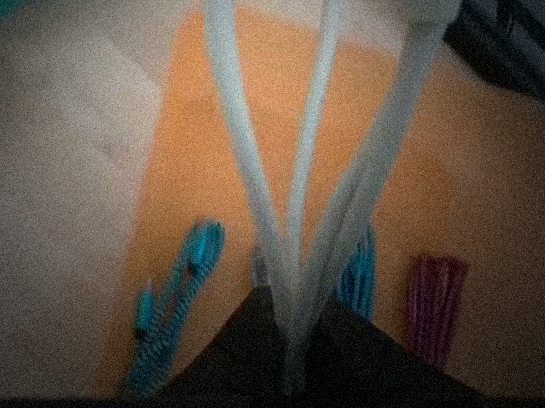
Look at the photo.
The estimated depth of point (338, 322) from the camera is 82 mm.
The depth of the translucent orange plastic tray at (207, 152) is 246 mm.
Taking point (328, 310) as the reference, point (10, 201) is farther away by 124 mm.
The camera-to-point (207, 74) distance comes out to 255 mm.
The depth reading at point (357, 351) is 71 mm.
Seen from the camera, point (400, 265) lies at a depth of 261 mm.
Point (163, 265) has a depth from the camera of 227 mm.
